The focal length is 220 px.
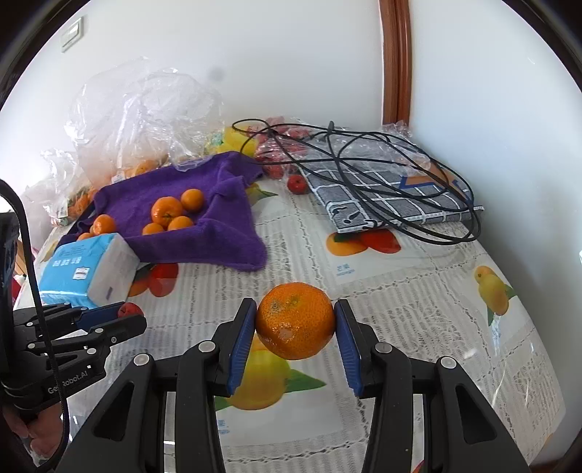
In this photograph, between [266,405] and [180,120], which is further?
[180,120]

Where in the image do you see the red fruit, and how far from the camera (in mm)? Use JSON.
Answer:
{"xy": [130, 309], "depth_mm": 149}

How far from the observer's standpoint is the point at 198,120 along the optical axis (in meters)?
0.308

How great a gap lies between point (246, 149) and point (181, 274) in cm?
25.5

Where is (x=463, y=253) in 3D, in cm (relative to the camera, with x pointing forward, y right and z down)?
(20.9, 19.7, 0.7)

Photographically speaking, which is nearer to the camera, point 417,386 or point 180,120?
point 417,386

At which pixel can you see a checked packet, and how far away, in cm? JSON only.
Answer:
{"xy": [396, 203], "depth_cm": 25.2}

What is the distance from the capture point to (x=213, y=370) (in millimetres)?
68

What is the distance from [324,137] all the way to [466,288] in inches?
13.01

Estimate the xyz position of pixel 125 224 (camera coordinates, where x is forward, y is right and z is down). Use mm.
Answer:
(292, -279, -38)

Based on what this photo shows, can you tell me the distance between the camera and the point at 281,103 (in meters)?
0.443

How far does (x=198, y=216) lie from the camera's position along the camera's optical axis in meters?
0.279

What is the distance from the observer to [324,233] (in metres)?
0.243

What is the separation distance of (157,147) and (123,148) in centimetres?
7.7

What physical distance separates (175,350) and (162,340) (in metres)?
0.019

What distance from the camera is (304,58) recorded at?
1.214 ft

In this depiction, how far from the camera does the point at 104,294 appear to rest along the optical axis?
6.19 inches

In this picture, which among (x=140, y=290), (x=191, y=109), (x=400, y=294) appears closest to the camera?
(x=400, y=294)

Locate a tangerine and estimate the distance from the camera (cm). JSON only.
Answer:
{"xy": [295, 320], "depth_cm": 9.9}

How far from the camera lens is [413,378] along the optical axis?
0.205 ft
